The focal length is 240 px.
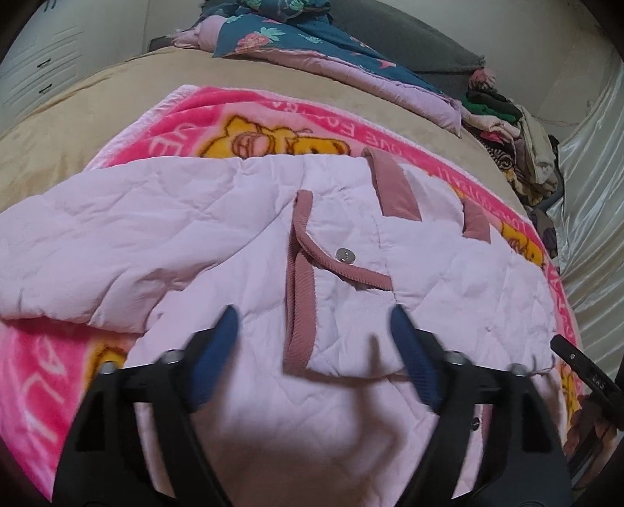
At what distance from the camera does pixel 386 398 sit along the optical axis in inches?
5.51

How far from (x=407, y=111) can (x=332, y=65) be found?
373 mm

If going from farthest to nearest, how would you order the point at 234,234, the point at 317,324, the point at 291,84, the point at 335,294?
1. the point at 291,84
2. the point at 234,234
3. the point at 335,294
4. the point at 317,324

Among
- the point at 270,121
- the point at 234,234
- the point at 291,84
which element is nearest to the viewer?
the point at 234,234

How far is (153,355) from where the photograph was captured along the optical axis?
0.11 meters

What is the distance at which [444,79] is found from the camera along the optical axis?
4.042 ft

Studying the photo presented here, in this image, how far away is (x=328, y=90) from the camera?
67.7cm

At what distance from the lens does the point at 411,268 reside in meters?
0.18

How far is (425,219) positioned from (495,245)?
0.14m

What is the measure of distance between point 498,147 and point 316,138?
1.48 metres

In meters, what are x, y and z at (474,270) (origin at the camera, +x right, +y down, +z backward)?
(0.167, 0.019, -0.208)

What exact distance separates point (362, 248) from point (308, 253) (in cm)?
4.6

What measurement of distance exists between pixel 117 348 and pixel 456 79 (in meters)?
2.12

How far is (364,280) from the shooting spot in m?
0.16

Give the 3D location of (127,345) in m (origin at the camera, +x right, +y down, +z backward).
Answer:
(-0.130, 0.066, -0.125)

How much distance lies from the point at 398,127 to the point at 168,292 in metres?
0.74

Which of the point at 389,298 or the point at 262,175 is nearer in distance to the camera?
the point at 389,298

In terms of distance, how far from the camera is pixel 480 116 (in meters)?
1.09

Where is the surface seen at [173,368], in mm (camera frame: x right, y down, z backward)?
(-46, 38, -64)

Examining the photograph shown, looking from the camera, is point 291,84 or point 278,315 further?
point 291,84

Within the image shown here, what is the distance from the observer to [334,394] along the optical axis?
5.27 inches

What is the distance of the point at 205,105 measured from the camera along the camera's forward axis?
0.34 metres
